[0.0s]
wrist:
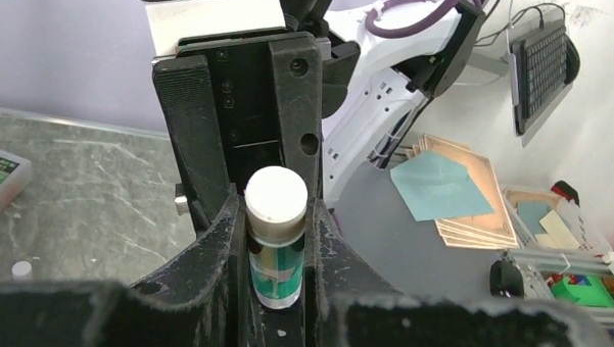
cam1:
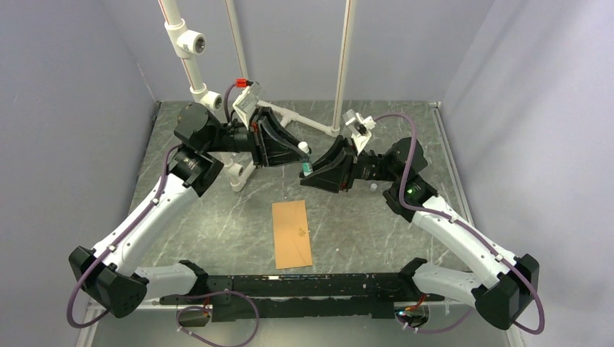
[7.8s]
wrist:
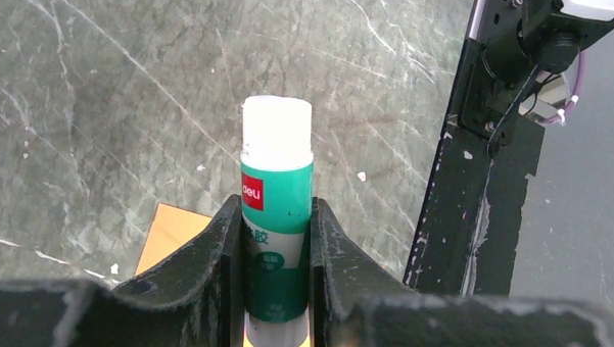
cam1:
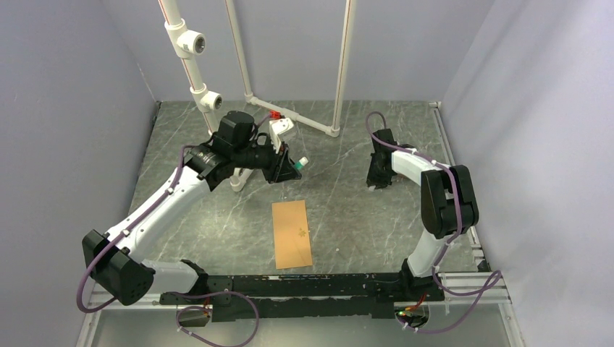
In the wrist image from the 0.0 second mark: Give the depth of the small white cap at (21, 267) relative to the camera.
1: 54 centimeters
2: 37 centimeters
1
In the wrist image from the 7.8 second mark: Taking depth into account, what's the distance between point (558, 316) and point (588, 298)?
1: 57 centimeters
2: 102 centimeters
1
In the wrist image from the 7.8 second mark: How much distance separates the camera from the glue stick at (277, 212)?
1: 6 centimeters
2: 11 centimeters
2
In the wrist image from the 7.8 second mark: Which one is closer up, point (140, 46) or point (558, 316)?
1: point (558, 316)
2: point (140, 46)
1
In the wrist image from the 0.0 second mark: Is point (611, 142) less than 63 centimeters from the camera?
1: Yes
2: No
2
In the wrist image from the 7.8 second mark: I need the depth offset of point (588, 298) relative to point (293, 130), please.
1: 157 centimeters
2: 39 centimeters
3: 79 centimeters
2
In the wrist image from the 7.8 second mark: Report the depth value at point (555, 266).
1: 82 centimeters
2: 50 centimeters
2
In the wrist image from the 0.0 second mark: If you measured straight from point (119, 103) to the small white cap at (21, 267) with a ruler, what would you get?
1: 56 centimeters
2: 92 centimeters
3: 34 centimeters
3
